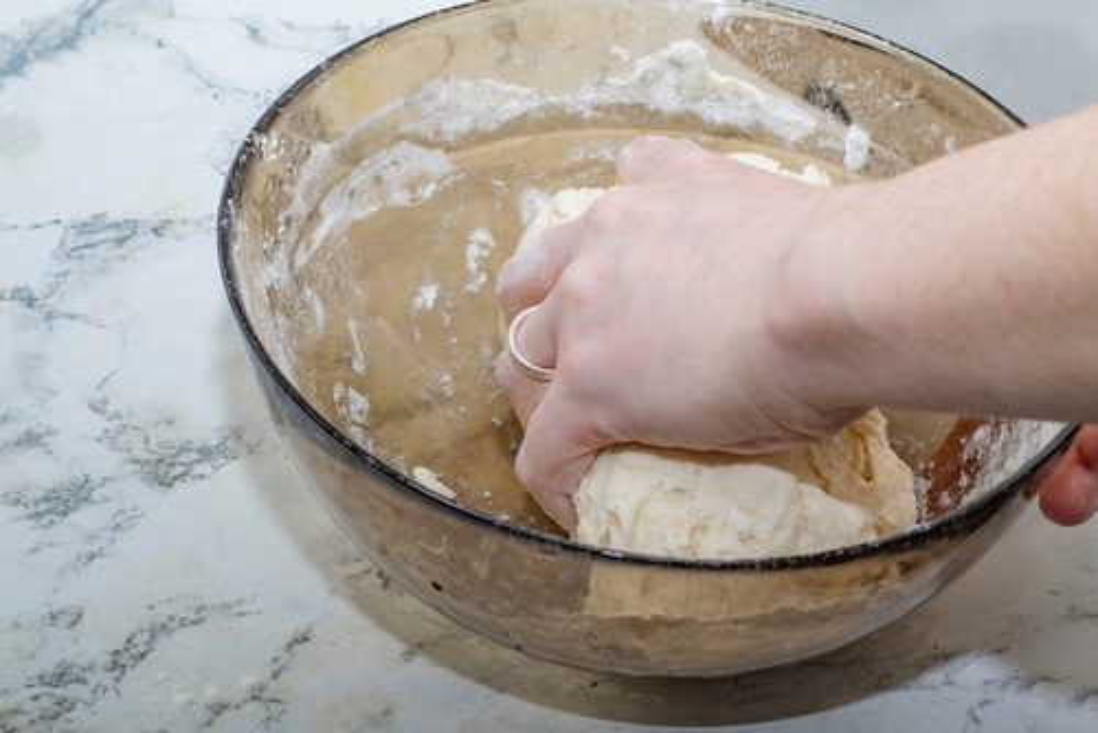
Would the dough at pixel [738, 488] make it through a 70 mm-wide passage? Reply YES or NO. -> NO
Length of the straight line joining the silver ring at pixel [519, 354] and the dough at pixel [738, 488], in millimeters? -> Best guess: 76 mm.
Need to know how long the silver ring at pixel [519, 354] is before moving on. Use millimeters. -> Around 20 mm long.
